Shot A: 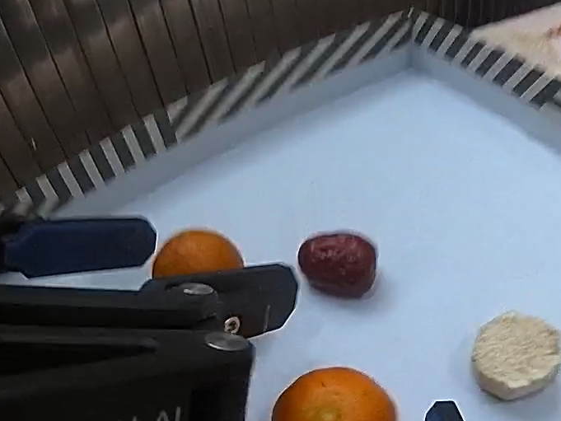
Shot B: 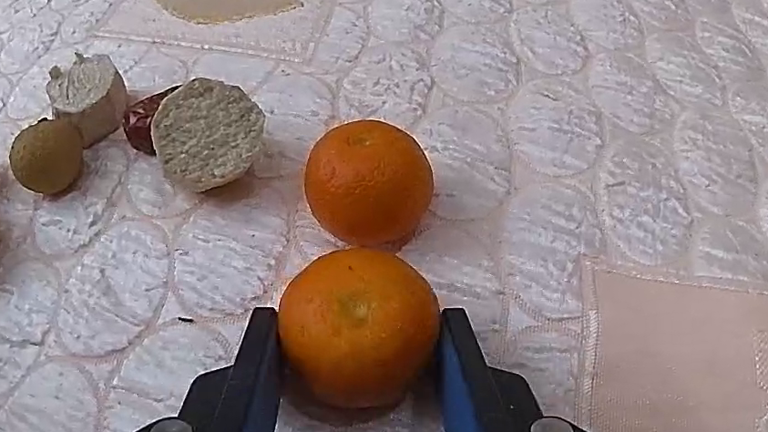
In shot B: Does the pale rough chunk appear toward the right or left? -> left
